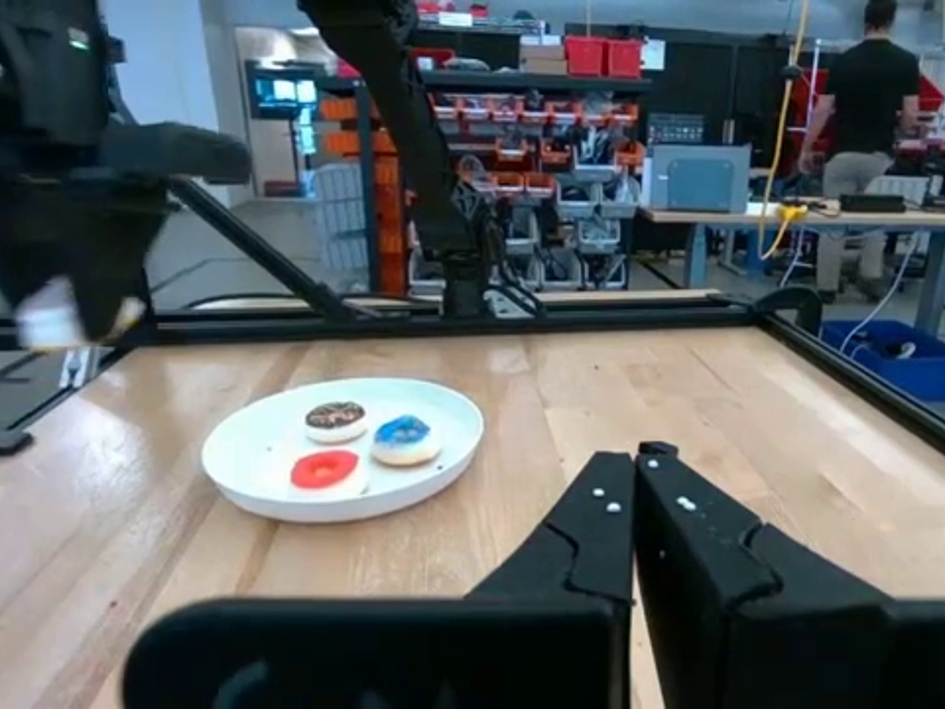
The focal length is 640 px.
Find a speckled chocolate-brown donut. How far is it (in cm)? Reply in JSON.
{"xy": [335, 414], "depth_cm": 48.9}
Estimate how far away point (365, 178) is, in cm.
255.6
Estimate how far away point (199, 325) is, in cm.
71.4
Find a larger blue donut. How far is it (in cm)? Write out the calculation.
Location: (400, 432)
Opposite edges: (374, 433), (429, 428)
Size in pixels = √((429 − 374)² + (433 − 428)²) = 55 px
Actual size ≈ 4.0 cm
Distance from the camera = focal length × actual size ÷ size in pixels = 640 × 4.0 ÷ 55 = 46.5 cm
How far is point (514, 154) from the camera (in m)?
2.41
